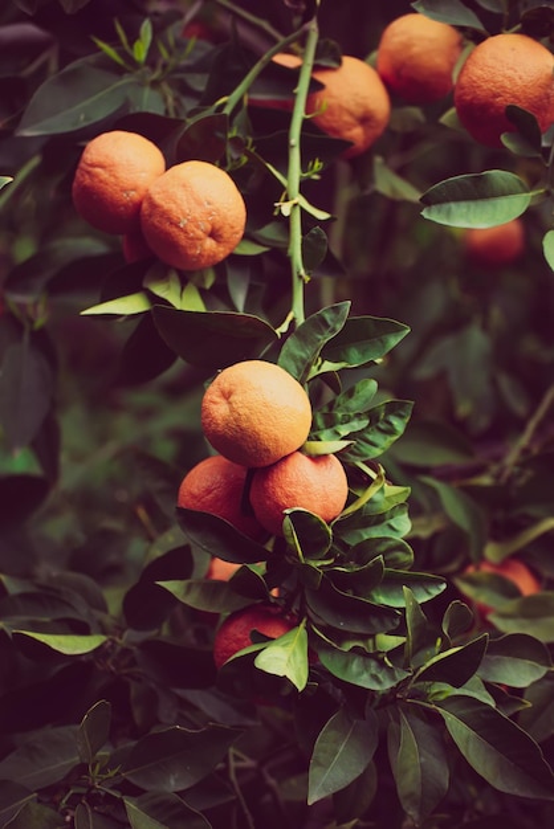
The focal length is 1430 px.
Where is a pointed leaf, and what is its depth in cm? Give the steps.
Location: (477, 199)
Edges: (423, 208), (530, 194)
Apparent span = sqrt((530 - 423)^2 + (208 - 194)^2) = 108 px
Physical span ≈ 7.3 cm
Depth = focal length * physical span / apparent span = 1430 * 7.3 / 108 = 96.7 cm
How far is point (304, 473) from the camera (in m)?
0.881
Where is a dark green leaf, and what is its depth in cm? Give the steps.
Location: (212, 335)
Edges: (157, 327), (275, 341)
Apparent span = sqrt((275 - 157)^2 + (341 - 327)^2) = 119 px
Physical span ≈ 7.7 cm
Depth = focal length * physical span / apparent span = 1430 * 7.7 / 119 = 92.5 cm
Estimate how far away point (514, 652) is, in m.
0.995
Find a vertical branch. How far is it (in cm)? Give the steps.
Location: (297, 172)
Edges: (294, 321), (316, 16)
Apparent span = sqrt((316 - 294)^2 + (321 - 16)^2) = 306 px
Physical span ≈ 20.8 cm
Depth = focal length * physical span / apparent span = 1430 * 20.8 / 306 = 97.2 cm
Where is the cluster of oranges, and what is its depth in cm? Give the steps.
Location: (257, 477)
Edges: (249, 644), (263, 360)
Apparent span = sqrt((263 - 249)^2 + (644 - 360)^2) = 284 px
Physical span ≈ 17.6 cm
Depth = focal length * physical span / apparent span = 1430 * 17.6 / 284 = 88.6 cm
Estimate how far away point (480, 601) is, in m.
1.139
